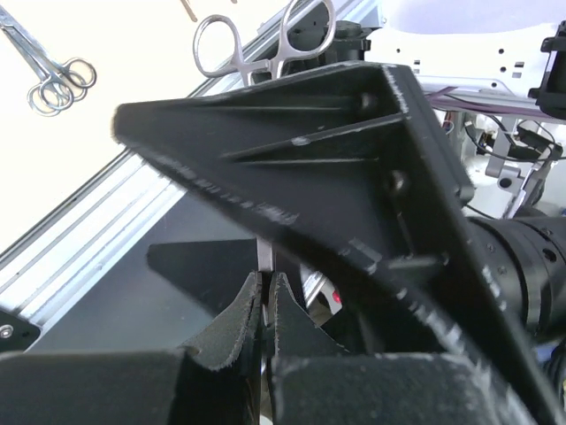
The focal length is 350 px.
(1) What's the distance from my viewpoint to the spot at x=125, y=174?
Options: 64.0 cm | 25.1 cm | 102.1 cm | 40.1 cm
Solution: 40.1 cm
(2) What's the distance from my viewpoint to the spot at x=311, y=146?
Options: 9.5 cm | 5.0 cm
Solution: 9.5 cm
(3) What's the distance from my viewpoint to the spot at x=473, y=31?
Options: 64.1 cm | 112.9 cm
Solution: 64.1 cm
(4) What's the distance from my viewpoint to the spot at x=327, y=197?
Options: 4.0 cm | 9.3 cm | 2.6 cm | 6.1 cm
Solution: 9.3 cm
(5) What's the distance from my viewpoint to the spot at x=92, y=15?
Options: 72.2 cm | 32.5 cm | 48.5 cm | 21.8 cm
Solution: 32.5 cm
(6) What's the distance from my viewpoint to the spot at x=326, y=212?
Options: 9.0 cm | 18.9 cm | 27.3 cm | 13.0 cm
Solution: 9.0 cm
